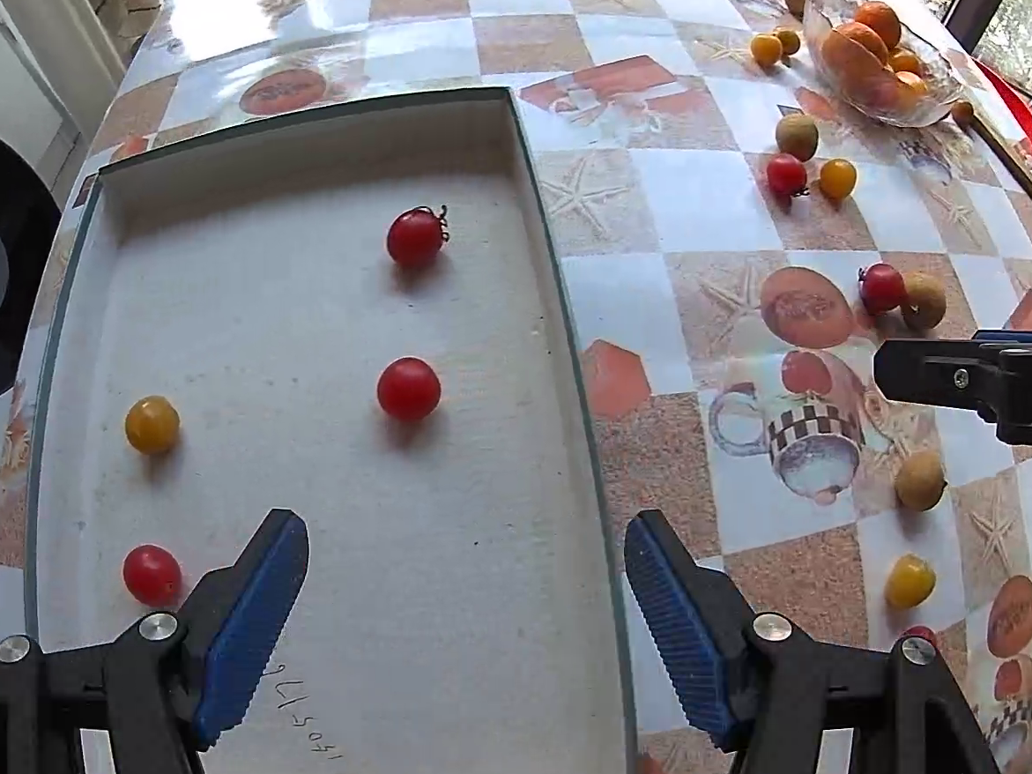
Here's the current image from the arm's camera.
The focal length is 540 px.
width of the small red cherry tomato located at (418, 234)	2.4 cm
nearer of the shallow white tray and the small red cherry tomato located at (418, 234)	the shallow white tray
